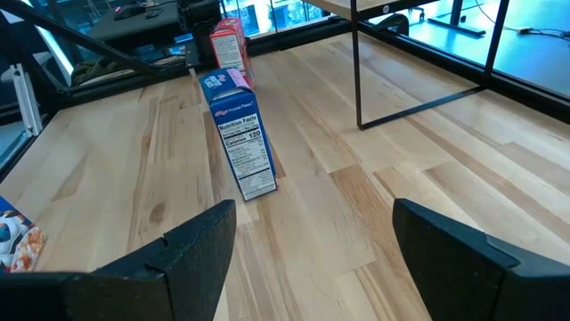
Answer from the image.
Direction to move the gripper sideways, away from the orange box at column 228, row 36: right.
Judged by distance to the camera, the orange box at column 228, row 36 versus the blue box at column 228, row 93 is farther.
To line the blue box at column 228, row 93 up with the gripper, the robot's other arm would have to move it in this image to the right.
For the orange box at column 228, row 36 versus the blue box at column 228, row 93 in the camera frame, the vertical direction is up.
